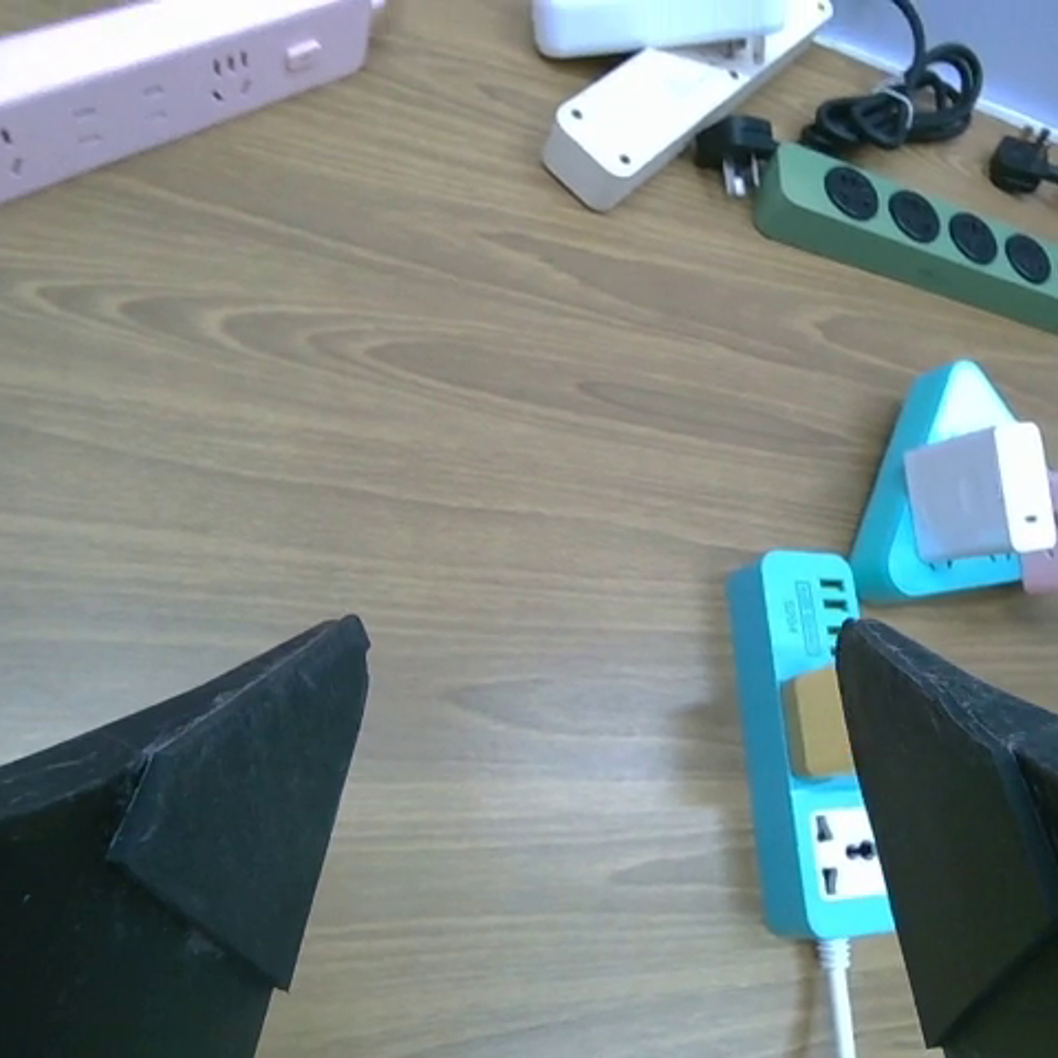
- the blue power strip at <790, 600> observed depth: 37.3 cm
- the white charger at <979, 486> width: 6.1 cm
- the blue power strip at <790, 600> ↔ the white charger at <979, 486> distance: 9.5 cm
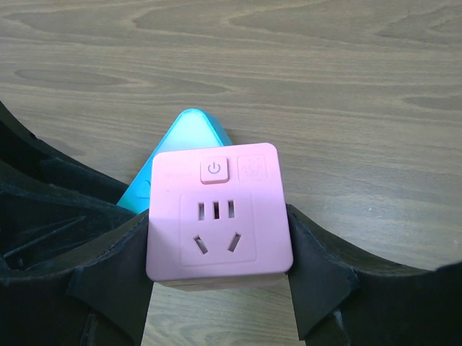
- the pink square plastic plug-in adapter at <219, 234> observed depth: 11.7 cm
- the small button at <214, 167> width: 1.2 cm
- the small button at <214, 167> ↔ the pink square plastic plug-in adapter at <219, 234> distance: 2.9 cm
